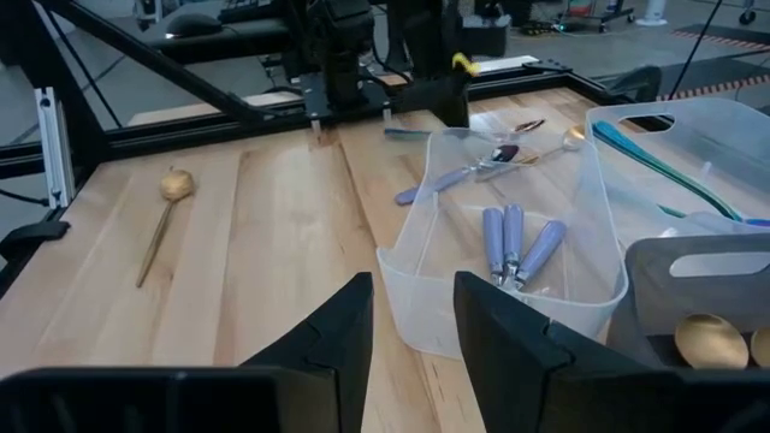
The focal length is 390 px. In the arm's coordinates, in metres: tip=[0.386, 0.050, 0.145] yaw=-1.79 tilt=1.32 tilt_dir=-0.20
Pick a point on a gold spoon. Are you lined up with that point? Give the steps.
Gold spoon: at (710, 342)
Where the gripper would land if it went straight down: below the picture
Offset right in the picture ≈ 0.185 m
Offset up in the picture ≈ 0.075 m
Picture right, in the arm's axes = (cos(yaw), sin(yaw)) = (cos(-1.79), sin(-1.79)) = (-0.217, -0.976)
Picture up, in the arm's axes = (-sin(yaw), cos(yaw)) = (0.976, -0.217)
Move = offset right * picture right + offset up * picture up = 0.185 * (-0.217, -0.976) + 0.075 * (0.976, -0.217) = (0.033, -0.197) m
Target = tip + move = (0.386, 0.050) + (0.033, -0.197) = (0.419, -0.147) m
Distance to move = sqrt(0.033^2 + (-0.197)^2) = 0.200 m
Lined up (within 0.02 m)? 0.200 >= 0.02, so no
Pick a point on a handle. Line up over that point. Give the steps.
Handle: at (551, 233)
Where the gripper would land if it went straight down: below the picture
Offset right in the picture ≈ 0.129 m
Offset up in the picture ≈ 0.195 m
Picture right, in the arm's axes = (cos(yaw), sin(yaw)) = (cos(-1.79), sin(-1.79)) = (-0.217, -0.976)
Picture up, in the arm's axes = (-sin(yaw), cos(yaw)) = (0.976, -0.217)
Move = offset right * picture right + offset up * picture up = 0.129 * (-0.217, -0.976) + 0.195 * (0.976, -0.217) = (0.162, -0.168) m
Target = tip + move = (0.386, 0.050) + (0.162, -0.168) = (0.548, -0.118) m
Distance to move = sqrt(0.162^2 + (-0.168)^2) = 0.233 m
Lined up before the move (within 0.02 m)? 0.233 >= 0.02, so no
